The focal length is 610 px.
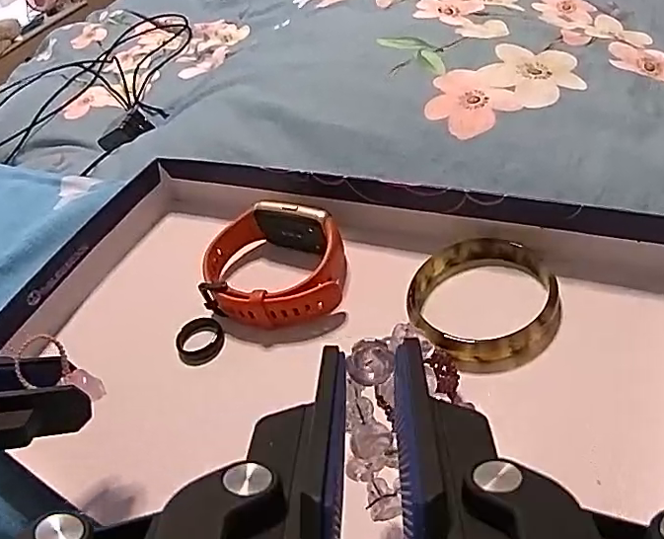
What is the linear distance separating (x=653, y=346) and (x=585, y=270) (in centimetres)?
4.6

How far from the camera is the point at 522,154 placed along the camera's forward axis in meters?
0.426

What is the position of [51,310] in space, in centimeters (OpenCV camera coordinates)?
(-14.8, 2.4, 29.6)

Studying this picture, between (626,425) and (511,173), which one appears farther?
(511,173)

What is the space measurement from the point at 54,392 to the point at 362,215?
16.3cm

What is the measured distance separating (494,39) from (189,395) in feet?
1.452

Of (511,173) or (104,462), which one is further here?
(511,173)

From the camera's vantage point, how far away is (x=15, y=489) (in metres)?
0.230

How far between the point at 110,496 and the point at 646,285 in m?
0.232

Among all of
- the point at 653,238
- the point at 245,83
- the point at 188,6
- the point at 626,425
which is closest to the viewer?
the point at 626,425

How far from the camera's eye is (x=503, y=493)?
0.242ft

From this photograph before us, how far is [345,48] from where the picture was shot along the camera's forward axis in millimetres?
562

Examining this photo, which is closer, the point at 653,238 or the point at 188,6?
the point at 653,238

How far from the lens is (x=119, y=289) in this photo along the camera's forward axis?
31.3 centimetres

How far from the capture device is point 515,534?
6.7 centimetres

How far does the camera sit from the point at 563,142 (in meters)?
0.422

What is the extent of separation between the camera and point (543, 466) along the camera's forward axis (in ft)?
0.615

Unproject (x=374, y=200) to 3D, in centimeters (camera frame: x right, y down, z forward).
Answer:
(2.0, -3.2, 28.1)

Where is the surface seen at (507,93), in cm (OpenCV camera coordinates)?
(14.5, -14.4, 47.2)

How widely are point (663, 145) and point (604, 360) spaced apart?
26.3 cm

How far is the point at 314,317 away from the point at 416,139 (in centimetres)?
24.7

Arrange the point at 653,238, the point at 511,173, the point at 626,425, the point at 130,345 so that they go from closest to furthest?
the point at 626,425, the point at 653,238, the point at 130,345, the point at 511,173

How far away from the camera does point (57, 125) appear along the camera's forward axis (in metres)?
0.774
